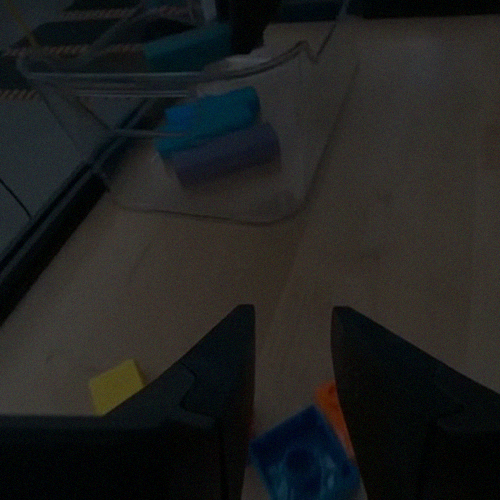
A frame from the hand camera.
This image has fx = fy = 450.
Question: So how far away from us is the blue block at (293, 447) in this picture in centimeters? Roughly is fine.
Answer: Its depth is about 17 cm.

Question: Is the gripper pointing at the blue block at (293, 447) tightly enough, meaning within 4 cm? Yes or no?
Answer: no

